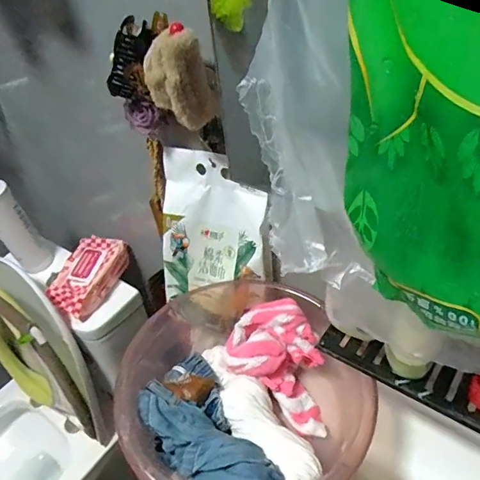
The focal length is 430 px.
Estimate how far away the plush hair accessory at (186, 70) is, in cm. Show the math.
Edge pixels: (162, 31), (196, 131)
True size ≈ 13.0 cm
Size in pixels = √((196 - 162)² + (131 - 31)²) = 106 px
Depth = focal length × true size / size in pixels = 430 × 13.0 / 106 = 52.7 cm
